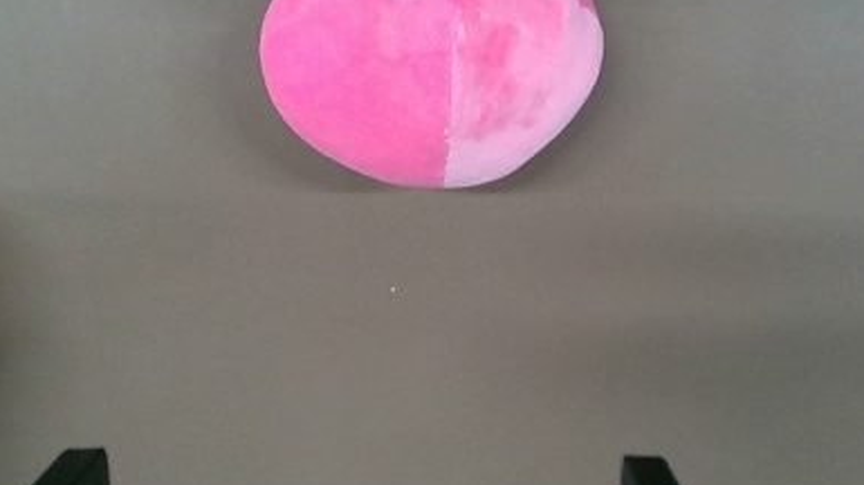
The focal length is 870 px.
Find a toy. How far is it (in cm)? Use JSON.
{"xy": [429, 32], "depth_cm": 41.3}
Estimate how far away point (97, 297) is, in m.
0.571
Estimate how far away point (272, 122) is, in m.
0.559
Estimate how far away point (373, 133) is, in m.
0.450
